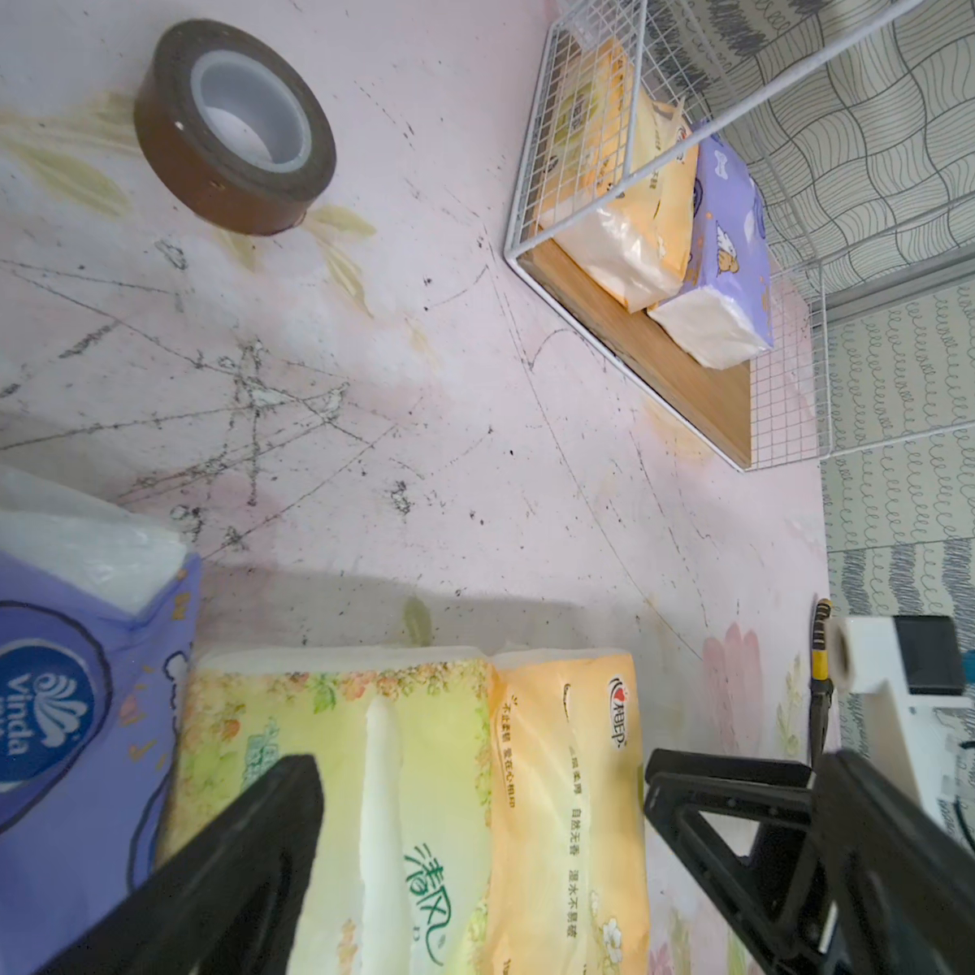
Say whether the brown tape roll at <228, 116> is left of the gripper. Yes
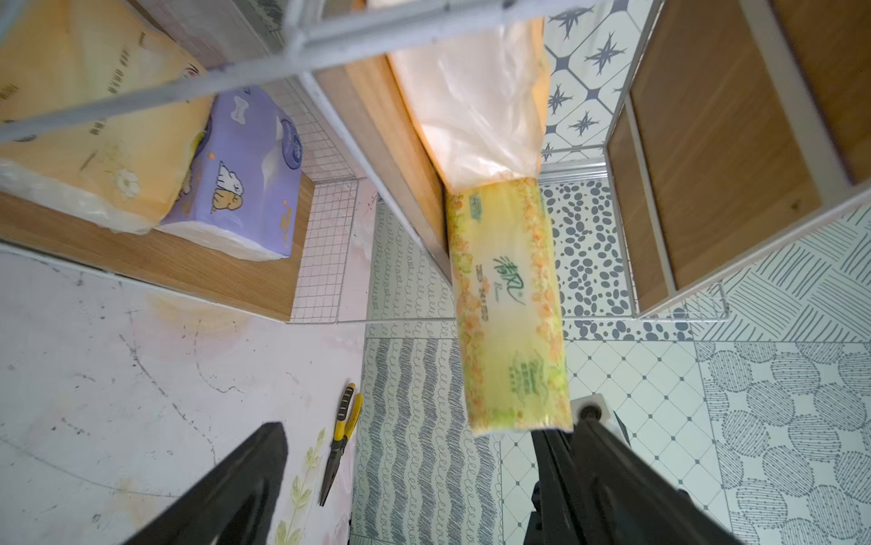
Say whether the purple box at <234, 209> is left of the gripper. Yes
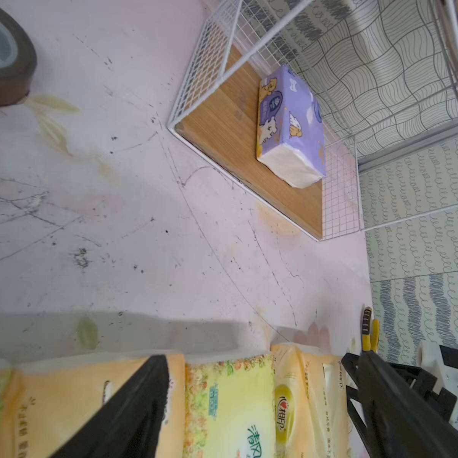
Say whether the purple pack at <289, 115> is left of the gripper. No
